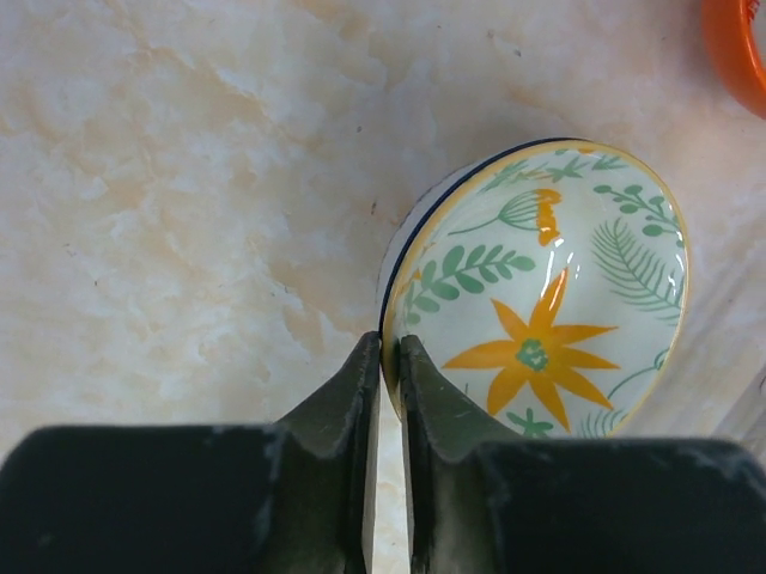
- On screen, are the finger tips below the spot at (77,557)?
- no
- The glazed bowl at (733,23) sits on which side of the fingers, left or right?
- right
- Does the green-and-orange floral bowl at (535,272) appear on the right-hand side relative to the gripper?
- yes
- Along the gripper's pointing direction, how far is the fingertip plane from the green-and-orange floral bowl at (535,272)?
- 5.0 centimeters
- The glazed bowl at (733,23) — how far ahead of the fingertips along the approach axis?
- 9.2 centimeters
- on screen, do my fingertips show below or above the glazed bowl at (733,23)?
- below
